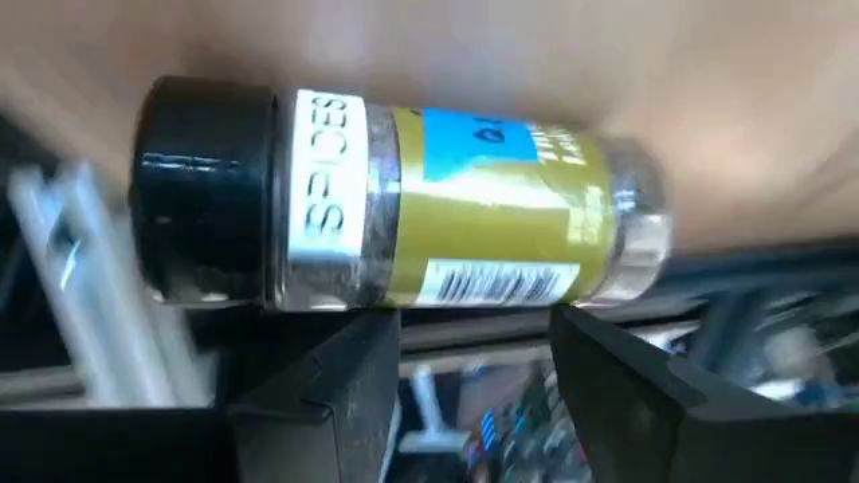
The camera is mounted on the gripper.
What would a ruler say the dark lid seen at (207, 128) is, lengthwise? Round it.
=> 0.04 meters.
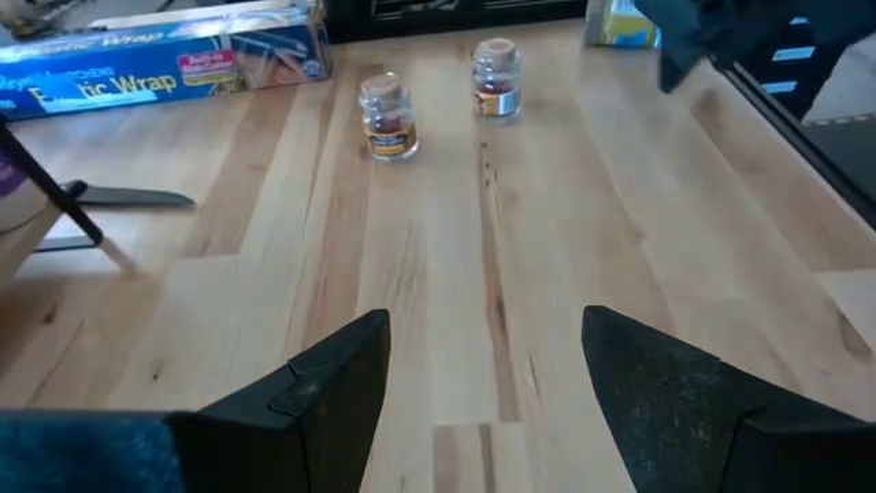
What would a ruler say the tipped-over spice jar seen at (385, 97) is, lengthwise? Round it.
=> 0.06 meters.
